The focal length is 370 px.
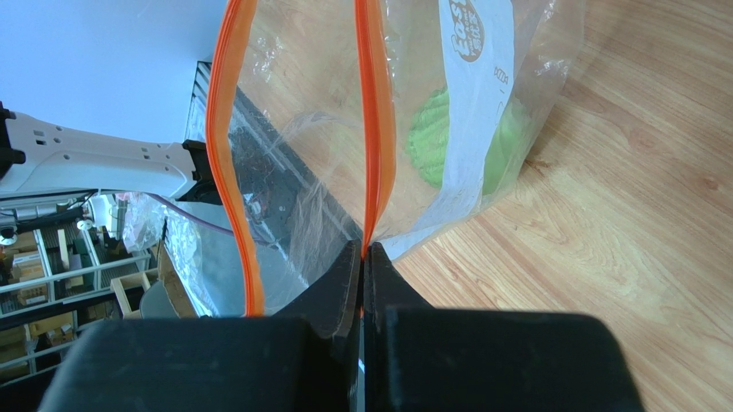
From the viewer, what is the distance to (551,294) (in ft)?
1.08

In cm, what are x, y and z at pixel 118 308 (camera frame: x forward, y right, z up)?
(369.0, -245.8, -104.5)

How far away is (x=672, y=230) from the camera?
26.3 cm

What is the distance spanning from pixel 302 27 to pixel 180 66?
363mm

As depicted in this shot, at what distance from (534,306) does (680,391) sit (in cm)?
11.2

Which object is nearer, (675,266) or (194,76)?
(675,266)

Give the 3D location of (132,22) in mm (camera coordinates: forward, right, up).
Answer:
(628, -394, 313)

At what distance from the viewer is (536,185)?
1.063 ft

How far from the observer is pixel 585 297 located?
0.31 metres

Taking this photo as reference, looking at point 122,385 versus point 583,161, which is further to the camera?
point 583,161

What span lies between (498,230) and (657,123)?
0.15m

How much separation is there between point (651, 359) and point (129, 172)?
534mm

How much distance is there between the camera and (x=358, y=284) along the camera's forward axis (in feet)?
0.33

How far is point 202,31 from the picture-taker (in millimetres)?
707

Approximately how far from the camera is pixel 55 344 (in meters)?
3.86

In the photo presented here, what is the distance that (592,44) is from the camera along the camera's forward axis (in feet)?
0.92

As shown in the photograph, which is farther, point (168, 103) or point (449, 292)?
point (168, 103)
